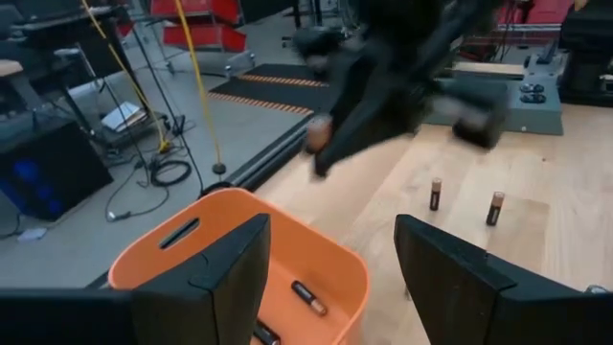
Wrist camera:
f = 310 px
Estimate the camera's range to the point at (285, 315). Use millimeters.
290 millimeters.
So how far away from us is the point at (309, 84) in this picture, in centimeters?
302.1 centimeters.
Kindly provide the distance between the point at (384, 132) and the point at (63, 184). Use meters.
2.316 meters.
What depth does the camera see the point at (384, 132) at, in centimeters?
23.7 centimeters.
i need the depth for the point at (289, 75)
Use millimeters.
3345 millimeters.
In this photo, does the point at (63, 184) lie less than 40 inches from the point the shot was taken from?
No.
